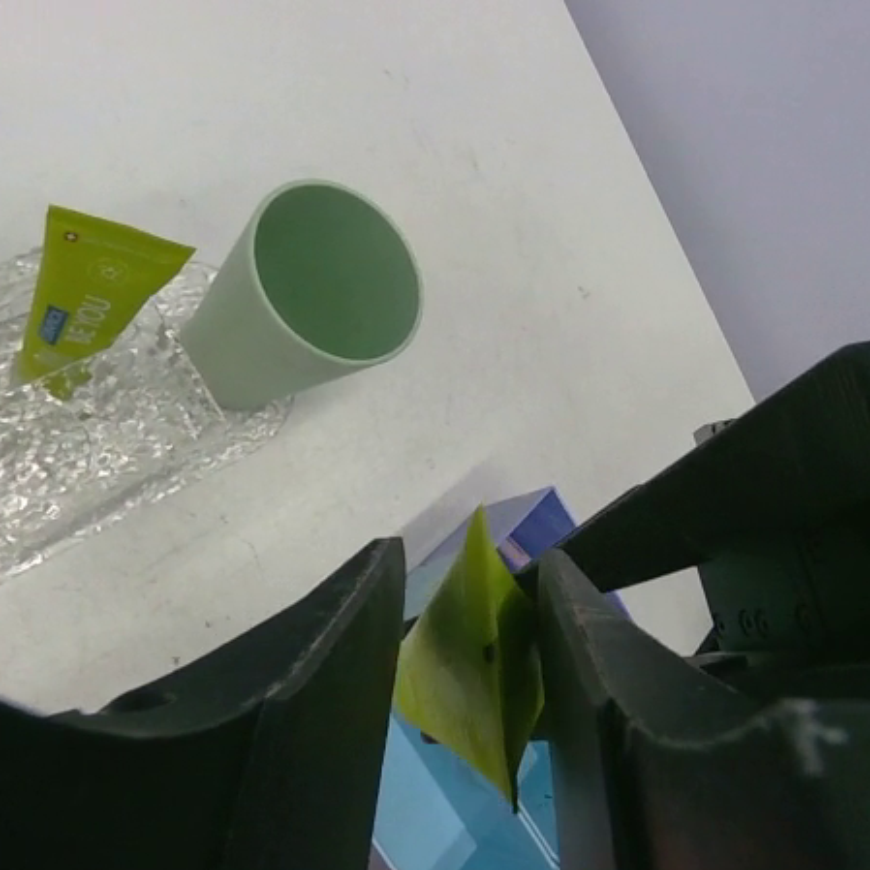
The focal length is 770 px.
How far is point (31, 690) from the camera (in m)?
0.343
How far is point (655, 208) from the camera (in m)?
0.769
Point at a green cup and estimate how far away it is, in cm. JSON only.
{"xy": [310, 301], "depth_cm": 41.8}
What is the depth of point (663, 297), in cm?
74.5
